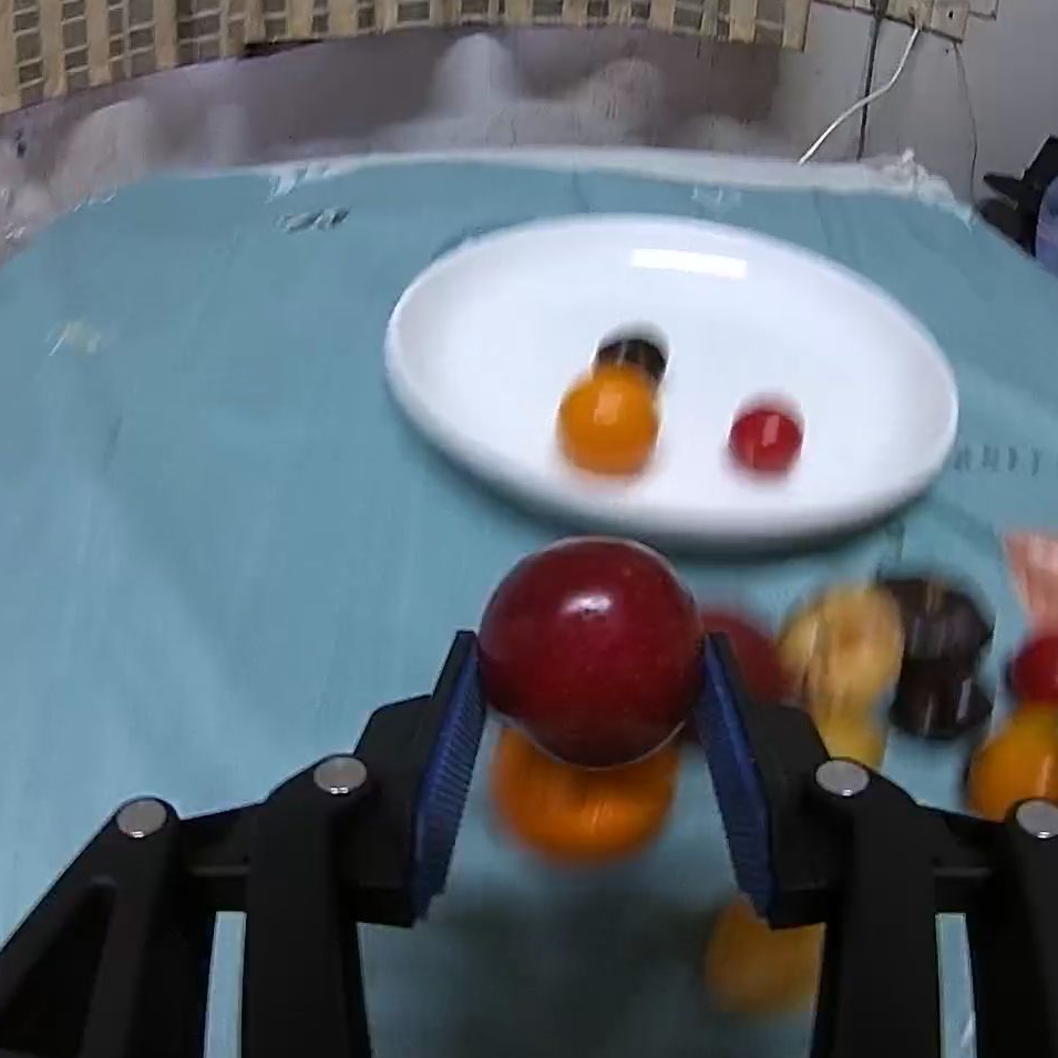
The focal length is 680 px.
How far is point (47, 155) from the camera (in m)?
0.780
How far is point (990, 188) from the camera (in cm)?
113.4
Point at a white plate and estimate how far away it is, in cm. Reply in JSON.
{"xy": [866, 302], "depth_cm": 33.8}
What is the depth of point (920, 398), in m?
0.282
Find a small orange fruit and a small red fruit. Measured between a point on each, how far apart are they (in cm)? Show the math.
Small orange fruit: at (606, 423), depth: about 23.3 cm
Small red fruit: at (764, 438), depth: about 24.8 cm
Difference in the image plane: about 6.0 cm
Depth difference = 24.8 - 23.3 = 1.5 cm
Straight-line distance = sqrt(difference in the image plane^2 + depth difference^2) = sqrt(6.0^2 + 1.5^2) = 6.2 cm
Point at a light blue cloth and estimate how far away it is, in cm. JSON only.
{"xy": [167, 434], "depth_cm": 25.6}
